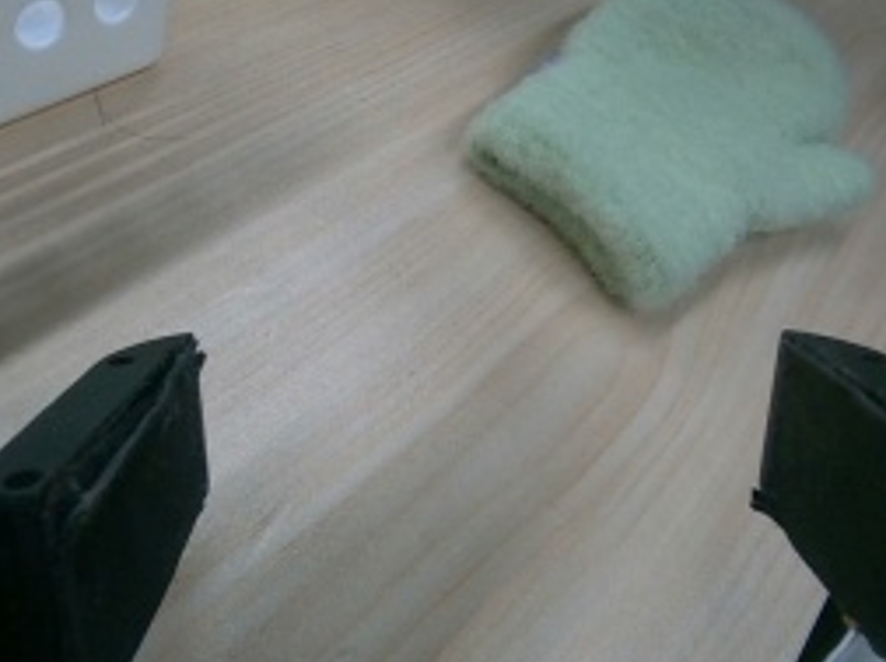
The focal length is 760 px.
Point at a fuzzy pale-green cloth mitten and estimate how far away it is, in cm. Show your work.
Pixel: (656, 141)
Edge pixels: (577, 23), (767, 229)
Size in the image = √((767 - 577)² + (229 - 23)²) = 280 px
Real size ≈ 7.1 cm
Depth = focal length · real size / size in the image = 760 · 7.1 / 280 = 19.3 cm
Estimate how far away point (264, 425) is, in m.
0.127
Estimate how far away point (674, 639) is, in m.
0.129
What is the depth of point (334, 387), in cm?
13.5
